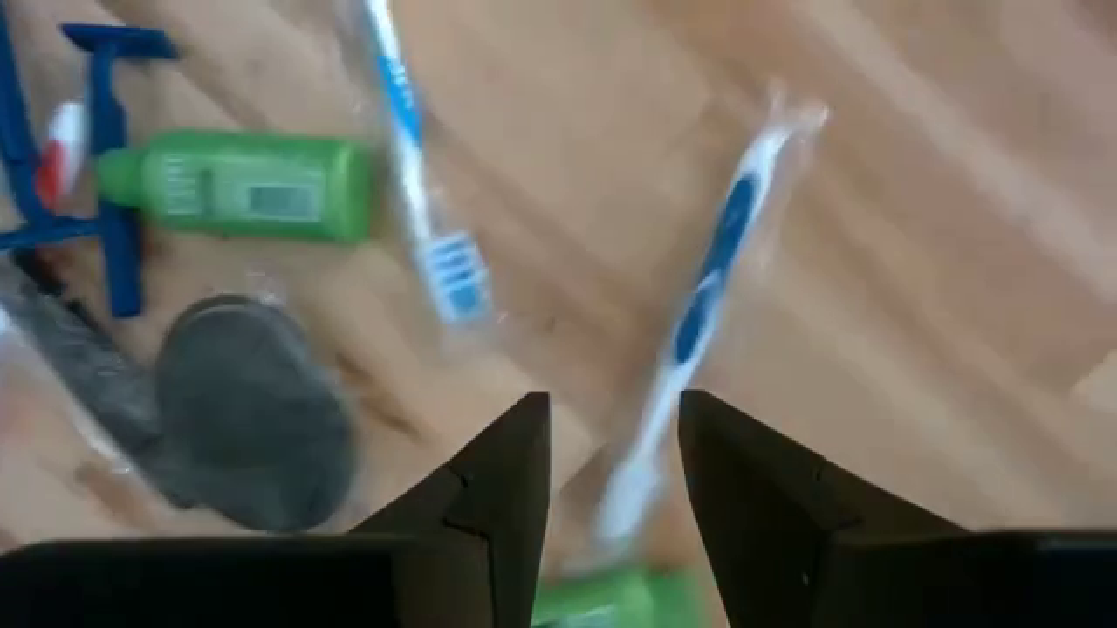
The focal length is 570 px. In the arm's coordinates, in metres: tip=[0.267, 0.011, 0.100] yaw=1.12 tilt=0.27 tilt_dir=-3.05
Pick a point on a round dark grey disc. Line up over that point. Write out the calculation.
Round dark grey disc: pixel (253, 417)
Going straight down, the gripper lands at: (639, 325)
Error right in the picture ≈ -0.141 m
Error up in the picture ≈ -0.034 m
Picture right, in the arm's axes = (cos(yaw), sin(yaw)) = (cos(1.12), sin(1.12)) = (0.436, 0.900)
Picture up, in the arm's axes = (-sin(yaw), cos(yaw)) = (-0.900, 0.436)
Move = error right × picture right + error up × picture up = -0.141 × (0.436, 0.900) + (-0.034) × (-0.900, 0.436) = (-0.031, -0.142) m
Goal = tip + move = (0.267, 0.011) + (-0.031, -0.142) = (0.236, -0.131) m
Length of the move = √((-0.031)² + (-0.142)²) = 0.145 m
Lined up before moving (within 0.02 m)? 0.145 ≥ 0.02, so no
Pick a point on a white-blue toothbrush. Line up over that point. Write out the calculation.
White-blue toothbrush: pixel (444, 250)
Going straight down, the gripper lands at: (639, 325)
Error right in the picture ≈ -0.073 m
Error up in the picture ≈ 0.028 m
Picture right, in the arm's axes = (cos(yaw), sin(yaw)) = (cos(1.12), sin(1.12)) = (0.436, 0.900)
Picture up, in the arm's axes = (-sin(yaw), cos(yaw)) = (-0.900, 0.436)
Move = error right × picture right + error up × picture up = -0.073 × (0.436, 0.900) + 0.028 × (-0.900, 0.436) = (-0.057, -0.053) m
Goal = tip + move = (0.267, 0.011) + (-0.057, -0.053) = (0.210, -0.042) m
Length of the move = √((-0.057)² + (-0.053)²) = 0.078 m
Lined up before moving (within 0.02 m)? 0.078 ≥ 0.02, so no
